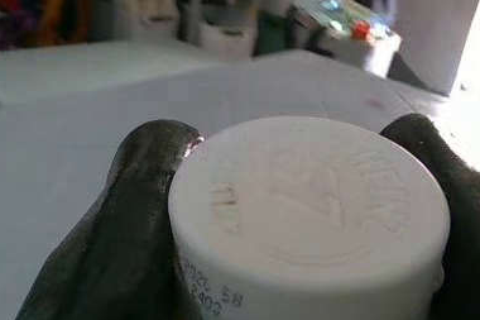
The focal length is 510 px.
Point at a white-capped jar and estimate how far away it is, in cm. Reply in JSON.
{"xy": [307, 247], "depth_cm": 5.9}
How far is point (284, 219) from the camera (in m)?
0.06
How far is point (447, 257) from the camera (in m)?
0.07
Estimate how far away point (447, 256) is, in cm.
6.6
